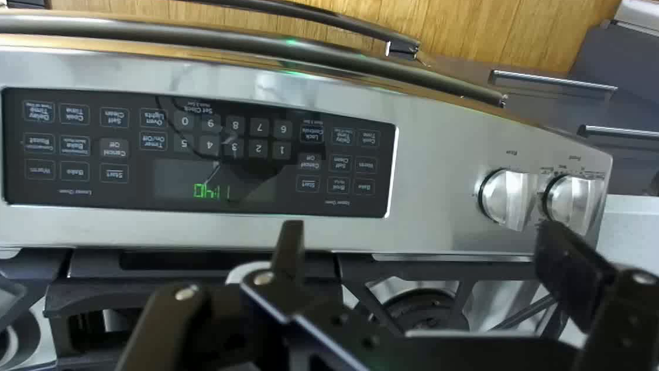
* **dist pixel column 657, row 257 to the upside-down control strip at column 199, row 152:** 48.4 centimetres.
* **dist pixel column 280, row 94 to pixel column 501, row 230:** 23.9 centimetres.
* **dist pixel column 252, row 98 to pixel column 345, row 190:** 10.7 centimetres.
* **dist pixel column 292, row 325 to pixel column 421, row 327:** 40.5 centimetres.
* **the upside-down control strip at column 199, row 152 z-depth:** 33.9 centimetres.
